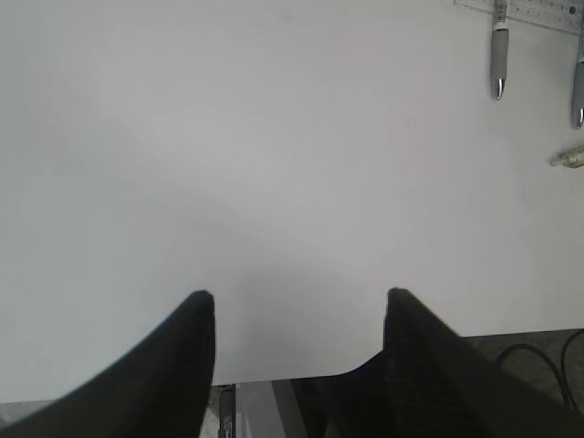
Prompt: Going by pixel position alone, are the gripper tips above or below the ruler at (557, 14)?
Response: below

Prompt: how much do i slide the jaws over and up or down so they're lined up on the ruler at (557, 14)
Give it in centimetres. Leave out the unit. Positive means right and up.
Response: [+21.7, +8.5]

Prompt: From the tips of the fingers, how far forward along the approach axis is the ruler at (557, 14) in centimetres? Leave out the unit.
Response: 31.0

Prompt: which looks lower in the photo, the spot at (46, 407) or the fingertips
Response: the spot at (46, 407)

